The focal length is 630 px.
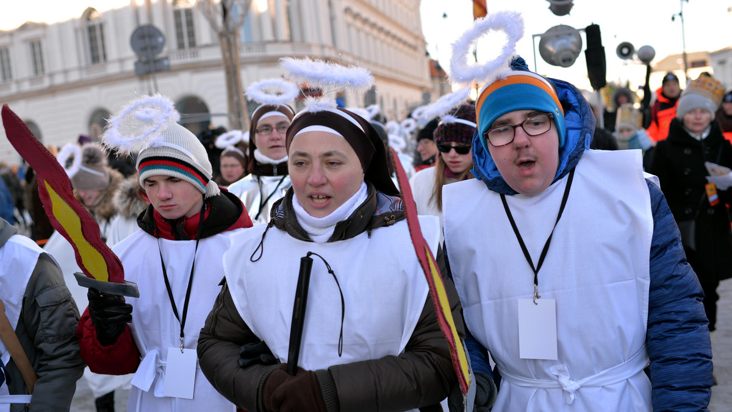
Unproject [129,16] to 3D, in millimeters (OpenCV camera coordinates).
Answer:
(-12397, -9940, 33031)

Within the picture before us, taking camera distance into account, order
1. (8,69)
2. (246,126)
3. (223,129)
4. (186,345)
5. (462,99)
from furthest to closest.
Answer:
(8,69) > (246,126) > (223,129) > (462,99) > (186,345)

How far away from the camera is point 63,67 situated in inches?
1378

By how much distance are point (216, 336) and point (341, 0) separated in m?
41.0

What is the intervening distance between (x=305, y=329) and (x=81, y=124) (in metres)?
36.3

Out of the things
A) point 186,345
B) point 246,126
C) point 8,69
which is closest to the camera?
point 186,345

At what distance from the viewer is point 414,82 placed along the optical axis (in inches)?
2406

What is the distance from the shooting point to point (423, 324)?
2057 mm

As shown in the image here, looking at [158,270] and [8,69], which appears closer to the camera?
[158,270]

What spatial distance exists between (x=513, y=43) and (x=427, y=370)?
3.68ft

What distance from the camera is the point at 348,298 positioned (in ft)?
6.73

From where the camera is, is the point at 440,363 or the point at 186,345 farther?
the point at 186,345

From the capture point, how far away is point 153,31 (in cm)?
1112

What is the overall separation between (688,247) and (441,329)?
4.21m

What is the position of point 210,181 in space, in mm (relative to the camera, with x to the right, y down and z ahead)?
(-744, -118, 3027)

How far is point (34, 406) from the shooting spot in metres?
2.46

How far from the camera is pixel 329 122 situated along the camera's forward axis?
2.11 meters

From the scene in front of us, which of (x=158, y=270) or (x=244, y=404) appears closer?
(x=244, y=404)

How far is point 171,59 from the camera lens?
3256 cm

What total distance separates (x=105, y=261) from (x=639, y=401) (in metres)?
1.93

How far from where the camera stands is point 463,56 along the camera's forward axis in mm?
2234

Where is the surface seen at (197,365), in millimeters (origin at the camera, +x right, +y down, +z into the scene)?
(-708, 672, 2650)

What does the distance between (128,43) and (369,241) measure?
33815mm
